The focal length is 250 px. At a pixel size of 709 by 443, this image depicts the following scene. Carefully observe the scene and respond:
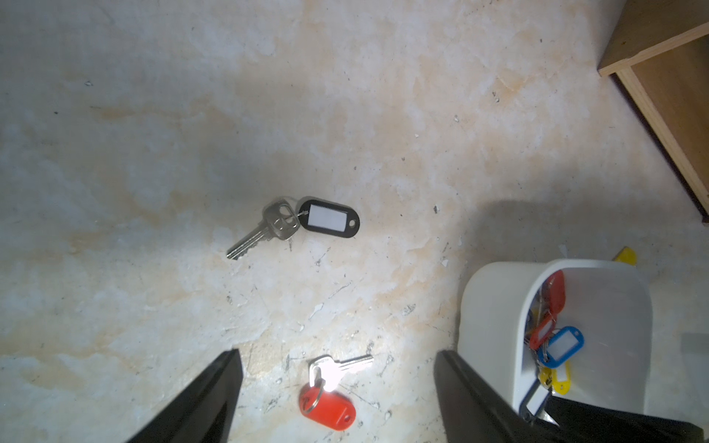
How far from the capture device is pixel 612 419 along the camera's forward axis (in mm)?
175

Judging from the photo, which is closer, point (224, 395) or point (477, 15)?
point (224, 395)

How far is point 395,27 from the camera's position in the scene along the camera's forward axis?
206mm

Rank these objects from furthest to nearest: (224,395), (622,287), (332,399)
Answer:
(622,287) > (332,399) > (224,395)

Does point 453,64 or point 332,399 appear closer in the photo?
point 332,399

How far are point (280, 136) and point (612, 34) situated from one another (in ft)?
1.372

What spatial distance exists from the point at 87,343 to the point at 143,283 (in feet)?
0.136

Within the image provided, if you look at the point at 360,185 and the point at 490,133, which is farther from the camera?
the point at 490,133

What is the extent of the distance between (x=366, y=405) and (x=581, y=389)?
0.750 ft

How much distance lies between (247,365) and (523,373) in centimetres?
26.8

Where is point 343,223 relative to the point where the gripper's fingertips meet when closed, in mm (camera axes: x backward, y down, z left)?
(-96, -49, 3)

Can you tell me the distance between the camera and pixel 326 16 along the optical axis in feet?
0.616

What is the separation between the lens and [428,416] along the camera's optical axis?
8.65 inches

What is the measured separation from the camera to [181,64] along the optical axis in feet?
0.518

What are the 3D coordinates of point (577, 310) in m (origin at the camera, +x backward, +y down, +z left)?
(-0.249, 0.084, -0.233)

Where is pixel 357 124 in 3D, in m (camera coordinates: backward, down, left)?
(-0.196, -0.072, -0.009)

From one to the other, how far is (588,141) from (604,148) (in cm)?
3.0

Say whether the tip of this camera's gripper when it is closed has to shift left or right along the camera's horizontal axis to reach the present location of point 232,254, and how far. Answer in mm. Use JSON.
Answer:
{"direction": "left", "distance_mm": 77}

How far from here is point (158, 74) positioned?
0.505 ft

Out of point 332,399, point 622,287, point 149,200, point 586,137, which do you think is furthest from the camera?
point 586,137

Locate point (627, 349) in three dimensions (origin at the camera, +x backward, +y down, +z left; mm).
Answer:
(-220, 107, -251)

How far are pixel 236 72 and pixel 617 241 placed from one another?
44.9 centimetres

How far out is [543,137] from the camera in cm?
26.2

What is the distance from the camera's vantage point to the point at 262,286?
6.87 inches

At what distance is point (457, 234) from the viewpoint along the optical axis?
0.228m

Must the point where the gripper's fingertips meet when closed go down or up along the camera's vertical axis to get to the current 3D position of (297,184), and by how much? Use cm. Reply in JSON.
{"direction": "up", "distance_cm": 7.6}

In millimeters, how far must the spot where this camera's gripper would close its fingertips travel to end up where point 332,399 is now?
120
